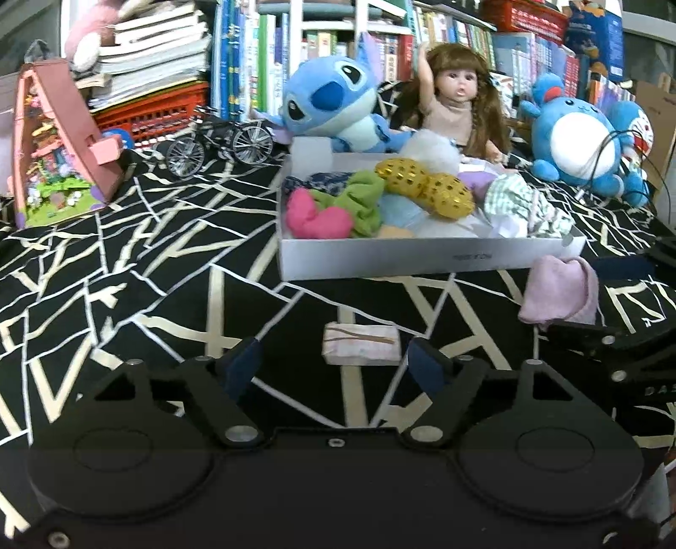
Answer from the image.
The blue round plush near x=579, y=139 or the white box near x=405, y=256: which one is nearer the camera? Use a full sentence. From the camera's viewpoint, the closer of the blue round plush near x=579, y=139 and the white box near x=405, y=256 is the white box.
Does the model bicycle near x=219, y=144 appear closer to the camera than the folded lilac cloth near x=560, y=292 in this picture? (yes/no) No.
How distant is the doll near x=454, y=106 from the model bicycle near x=219, y=144? Use a full sentence. A string stretched from the model bicycle near x=219, y=144 to the doll near x=454, y=106 would measure 379 millimetres.
Next: the surface at x=125, y=178 or the surface at x=295, y=357, which is closer to the camera? Use a full sentence. Of the surface at x=125, y=178 and the surface at x=295, y=357, the one in front from the camera's view is the surface at x=295, y=357.
In this picture, how far from the camera is the doll near x=454, y=106? Tell me briefly. The doll near x=454, y=106 sits 440 millimetres from the camera.
